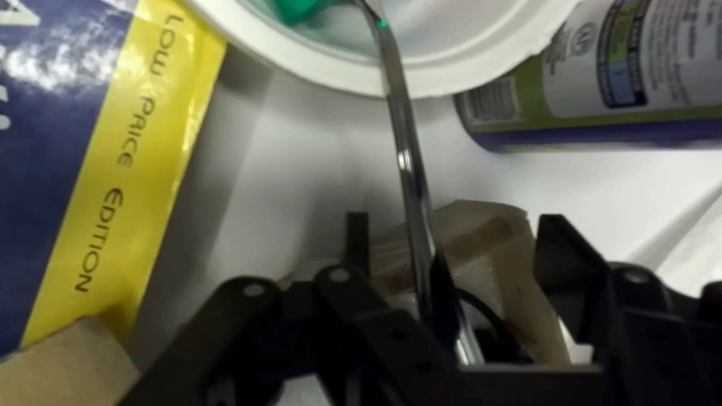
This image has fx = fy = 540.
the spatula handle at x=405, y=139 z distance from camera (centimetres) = 14.2
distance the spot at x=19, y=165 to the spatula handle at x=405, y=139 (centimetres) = 9.5
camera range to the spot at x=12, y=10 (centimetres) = 12.6
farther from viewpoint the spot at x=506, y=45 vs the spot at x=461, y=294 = spot at x=461, y=294
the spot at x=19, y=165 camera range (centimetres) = 13.0
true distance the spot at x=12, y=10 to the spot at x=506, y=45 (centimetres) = 13.0
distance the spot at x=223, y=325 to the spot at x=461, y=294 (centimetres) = 12.0
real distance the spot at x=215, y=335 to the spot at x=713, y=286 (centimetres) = 10.6
